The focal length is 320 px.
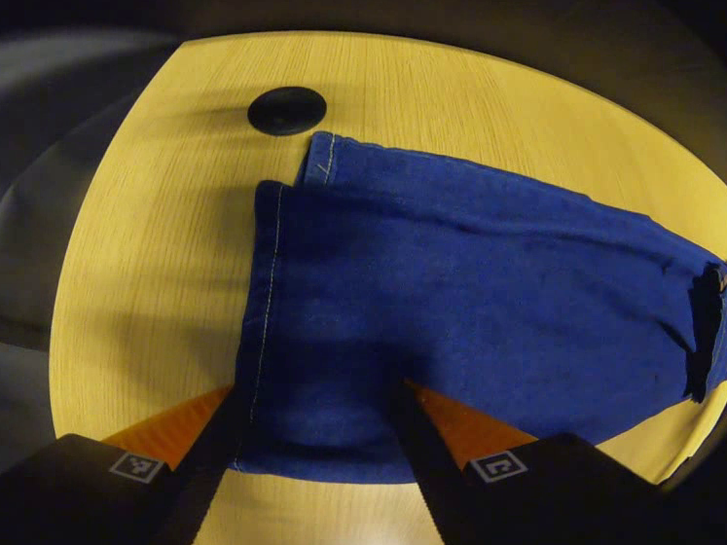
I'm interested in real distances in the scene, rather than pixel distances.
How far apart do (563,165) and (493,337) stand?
168 millimetres

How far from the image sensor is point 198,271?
0.499 feet

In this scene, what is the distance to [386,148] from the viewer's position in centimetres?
18.1

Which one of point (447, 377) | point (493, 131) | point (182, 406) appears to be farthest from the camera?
point (493, 131)

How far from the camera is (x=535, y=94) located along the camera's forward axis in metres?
0.220

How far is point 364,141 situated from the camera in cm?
18.5

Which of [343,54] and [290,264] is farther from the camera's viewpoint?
[343,54]

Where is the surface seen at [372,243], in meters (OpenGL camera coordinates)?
(0.005, 0.017, -0.161)

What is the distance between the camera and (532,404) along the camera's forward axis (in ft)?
0.479

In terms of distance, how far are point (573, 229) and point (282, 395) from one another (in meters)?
0.209

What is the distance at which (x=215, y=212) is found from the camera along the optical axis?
0.532 ft

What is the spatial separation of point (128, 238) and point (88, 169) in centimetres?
17.6

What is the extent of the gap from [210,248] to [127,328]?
73 mm

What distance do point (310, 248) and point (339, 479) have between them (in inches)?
5.33

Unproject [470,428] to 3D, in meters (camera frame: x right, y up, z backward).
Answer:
(0.044, -0.069, -0.104)

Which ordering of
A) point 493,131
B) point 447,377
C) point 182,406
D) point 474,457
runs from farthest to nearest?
point 493,131 → point 447,377 → point 182,406 → point 474,457

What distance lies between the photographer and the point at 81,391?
120mm

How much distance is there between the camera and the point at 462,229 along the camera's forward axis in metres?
0.169

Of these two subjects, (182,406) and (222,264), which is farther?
(222,264)

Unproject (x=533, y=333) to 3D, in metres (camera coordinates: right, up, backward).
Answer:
(0.098, -0.040, -0.158)

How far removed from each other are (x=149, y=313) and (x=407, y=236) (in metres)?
0.148

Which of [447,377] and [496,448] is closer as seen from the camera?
[496,448]

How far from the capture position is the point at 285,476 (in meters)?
0.121
